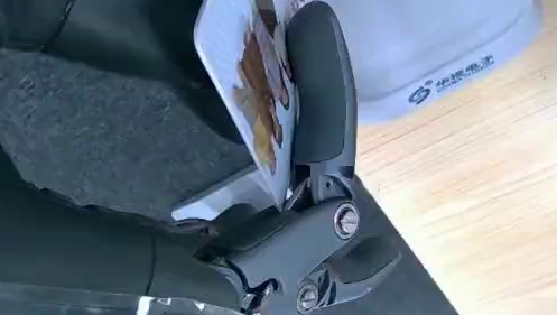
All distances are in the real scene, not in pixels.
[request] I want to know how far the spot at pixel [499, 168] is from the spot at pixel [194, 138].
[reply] Around 0.985 metres, point to point.
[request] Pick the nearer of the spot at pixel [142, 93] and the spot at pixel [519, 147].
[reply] Looks like the spot at pixel [519, 147].
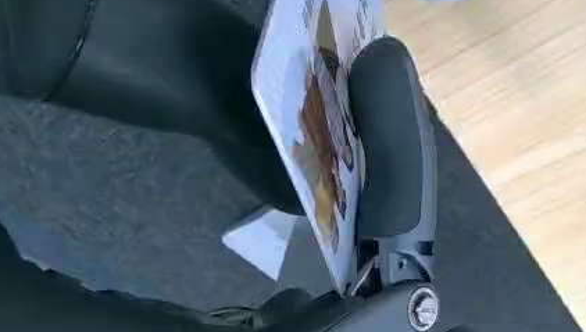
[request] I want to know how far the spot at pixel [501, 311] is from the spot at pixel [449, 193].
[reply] Around 0.537 metres, point to point.
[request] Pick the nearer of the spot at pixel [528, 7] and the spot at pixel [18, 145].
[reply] Looks like the spot at pixel [528, 7].
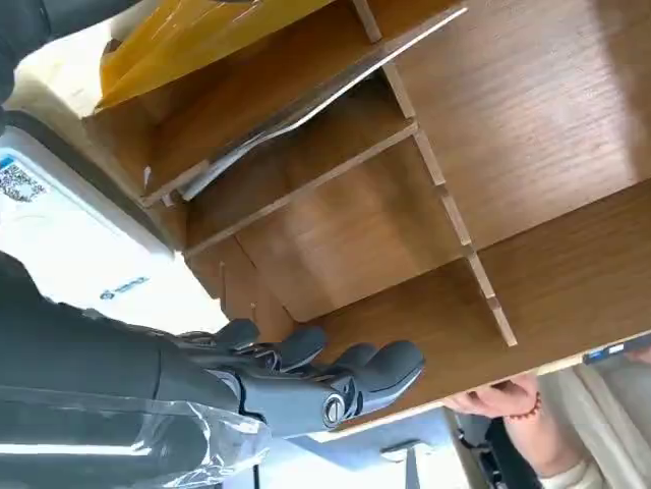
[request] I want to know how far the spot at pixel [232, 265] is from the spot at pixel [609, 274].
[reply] Around 0.164 metres, point to point.
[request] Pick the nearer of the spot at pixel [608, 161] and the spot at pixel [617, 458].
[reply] Looks like the spot at pixel [608, 161].
